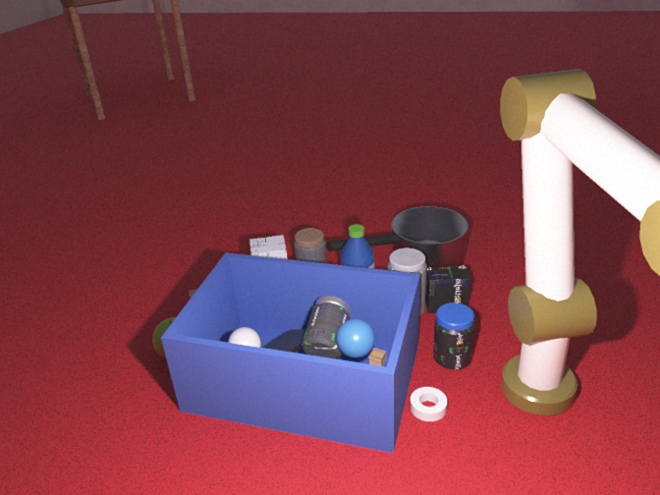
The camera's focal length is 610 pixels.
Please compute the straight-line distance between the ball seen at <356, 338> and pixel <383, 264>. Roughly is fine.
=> 0.5 m
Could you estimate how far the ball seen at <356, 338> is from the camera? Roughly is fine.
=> 1.0 m
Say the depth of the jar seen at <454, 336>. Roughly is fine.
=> 1.1 m
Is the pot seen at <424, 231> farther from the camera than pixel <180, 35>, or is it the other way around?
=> Pixel <180, 35>
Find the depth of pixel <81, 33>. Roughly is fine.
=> 2.3 m
